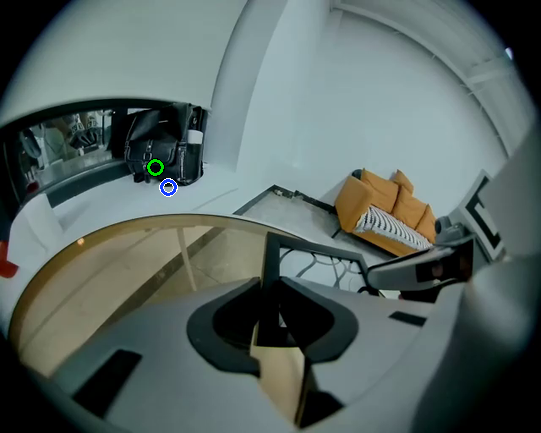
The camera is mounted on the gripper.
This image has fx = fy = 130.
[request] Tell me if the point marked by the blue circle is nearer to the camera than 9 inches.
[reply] no
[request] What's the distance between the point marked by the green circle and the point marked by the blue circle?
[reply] About 3 inches.
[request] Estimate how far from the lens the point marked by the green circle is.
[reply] Around 12 inches.
